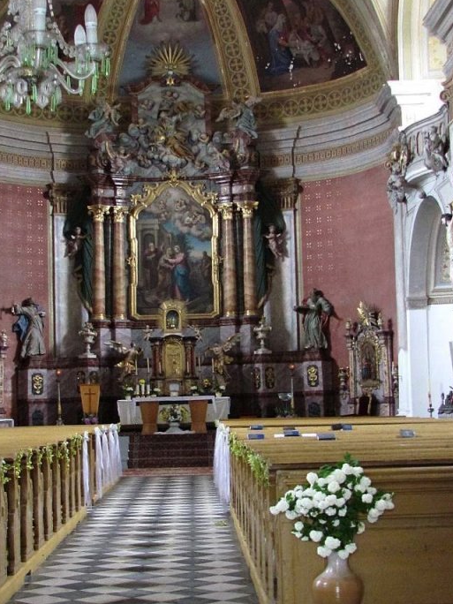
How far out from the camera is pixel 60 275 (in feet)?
68.7

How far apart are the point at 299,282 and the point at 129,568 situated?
13.1 m

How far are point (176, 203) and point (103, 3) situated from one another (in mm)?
3829

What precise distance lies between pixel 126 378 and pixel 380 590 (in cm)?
1510

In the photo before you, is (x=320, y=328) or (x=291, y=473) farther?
(x=320, y=328)

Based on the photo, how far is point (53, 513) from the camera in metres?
9.38

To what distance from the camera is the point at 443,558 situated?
17.0 feet

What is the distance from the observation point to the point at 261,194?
69.3 feet

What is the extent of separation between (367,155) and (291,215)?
2.00 metres

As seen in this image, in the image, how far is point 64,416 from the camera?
789 inches

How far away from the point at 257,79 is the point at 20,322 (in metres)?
6.23

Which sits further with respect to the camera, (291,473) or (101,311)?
(101,311)

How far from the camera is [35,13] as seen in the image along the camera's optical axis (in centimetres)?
931

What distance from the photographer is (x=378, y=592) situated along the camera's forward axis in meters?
5.15

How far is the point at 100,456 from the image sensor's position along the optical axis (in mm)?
13663

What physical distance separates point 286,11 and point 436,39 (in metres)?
4.64

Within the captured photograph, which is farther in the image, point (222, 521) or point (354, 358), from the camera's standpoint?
point (354, 358)

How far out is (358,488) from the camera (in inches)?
190

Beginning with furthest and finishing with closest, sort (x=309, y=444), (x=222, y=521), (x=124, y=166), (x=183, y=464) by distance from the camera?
(x=124, y=166) > (x=183, y=464) > (x=222, y=521) > (x=309, y=444)

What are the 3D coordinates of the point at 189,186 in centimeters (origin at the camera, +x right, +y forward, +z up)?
(-69, 2115, 214)

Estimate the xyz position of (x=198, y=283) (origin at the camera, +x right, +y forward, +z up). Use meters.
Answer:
(-0.53, 21.15, 0.34)

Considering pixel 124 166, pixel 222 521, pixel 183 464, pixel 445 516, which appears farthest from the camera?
pixel 124 166

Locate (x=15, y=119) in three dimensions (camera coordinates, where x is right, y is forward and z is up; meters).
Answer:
(-3.79, 20.44, 3.28)
